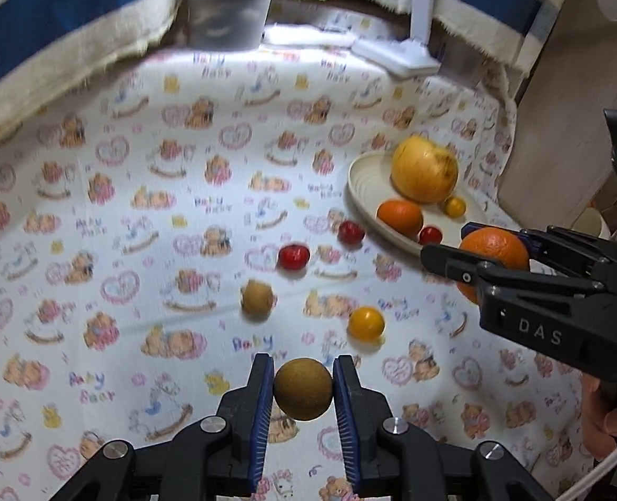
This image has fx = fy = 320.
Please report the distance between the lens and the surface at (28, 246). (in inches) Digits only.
9.4
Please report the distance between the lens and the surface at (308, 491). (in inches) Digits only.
6.5
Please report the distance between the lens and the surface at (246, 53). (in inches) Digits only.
10.8
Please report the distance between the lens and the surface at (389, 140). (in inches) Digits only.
16.5
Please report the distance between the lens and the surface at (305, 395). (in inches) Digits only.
4.0
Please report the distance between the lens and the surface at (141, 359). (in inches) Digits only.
7.9
